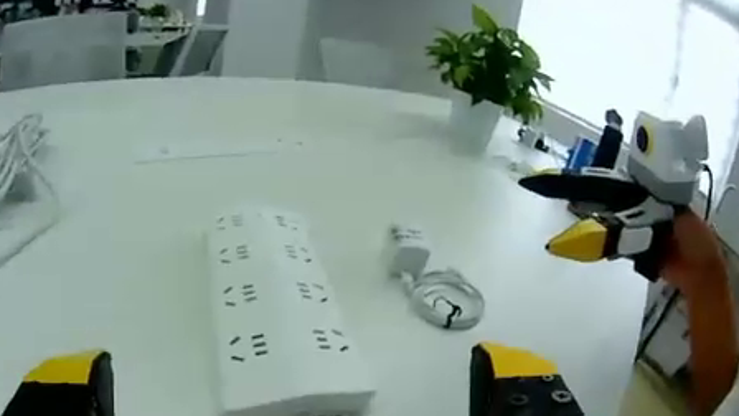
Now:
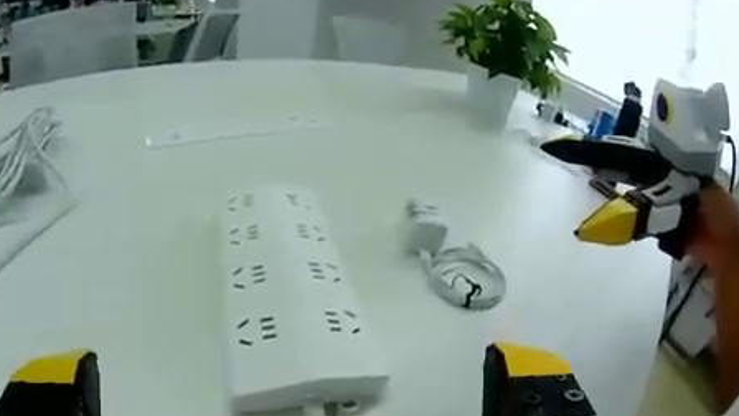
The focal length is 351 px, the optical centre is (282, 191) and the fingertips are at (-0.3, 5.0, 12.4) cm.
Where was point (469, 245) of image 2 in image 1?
[449, 268]
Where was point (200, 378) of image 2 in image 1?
[191, 392]
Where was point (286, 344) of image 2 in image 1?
[276, 360]
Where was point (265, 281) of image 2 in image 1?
[255, 300]
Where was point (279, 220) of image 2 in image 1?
[268, 240]
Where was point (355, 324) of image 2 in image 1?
[343, 342]
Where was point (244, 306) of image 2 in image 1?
[236, 323]
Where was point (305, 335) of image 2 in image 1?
[295, 352]
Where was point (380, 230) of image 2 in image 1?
[365, 252]
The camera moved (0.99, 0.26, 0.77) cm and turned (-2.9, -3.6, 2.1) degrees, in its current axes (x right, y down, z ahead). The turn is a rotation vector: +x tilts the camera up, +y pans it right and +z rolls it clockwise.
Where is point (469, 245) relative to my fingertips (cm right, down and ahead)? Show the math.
Same point in image 1: (449, 268)
Lens distortion: too large to triangulate
Estimated depth ~ 30.9 cm
Right of the camera ~ 18.5 cm
Down from the camera ~ 5.3 cm
From the fingertips = (right, down, depth) - fingertips = (18.5, 5.3, 30.9) - (-0.3, 5.0, 12.4) = (18.8, 0.3, 18.5) cm
Between the fingers? no
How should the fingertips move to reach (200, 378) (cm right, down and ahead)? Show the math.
Same point in image 1: (191, 392)
Lens distortion: too large to triangulate
Estimated depth ~ 18.6 cm
Right of the camera ~ -5.0 cm
Down from the camera ~ 11.3 cm
From the fingertips = (right, down, depth) - fingertips = (-5.0, 11.3, 18.6) - (-0.3, 5.0, 12.4) = (-4.7, 6.3, 6.2) cm
Between the fingers? no
